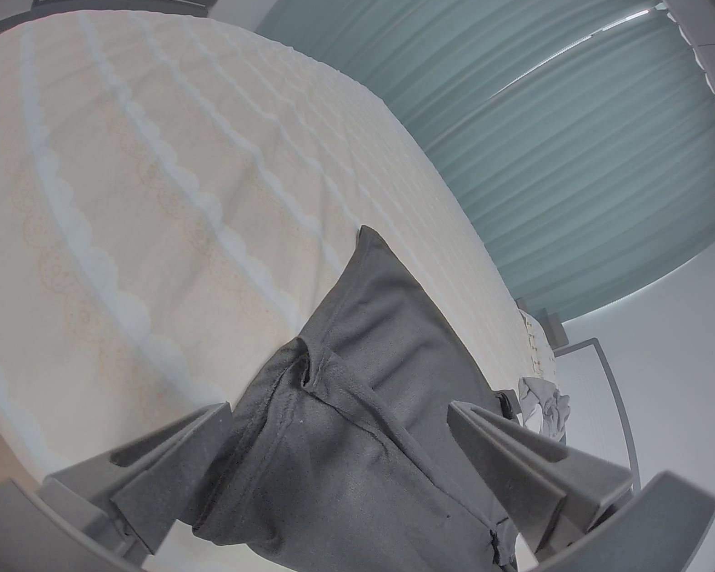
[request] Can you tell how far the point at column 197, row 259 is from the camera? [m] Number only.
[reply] 0.119
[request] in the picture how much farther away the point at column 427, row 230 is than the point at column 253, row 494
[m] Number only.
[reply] 0.388
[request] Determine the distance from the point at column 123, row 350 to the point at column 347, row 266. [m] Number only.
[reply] 0.181
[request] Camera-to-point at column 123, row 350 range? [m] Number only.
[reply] 0.075
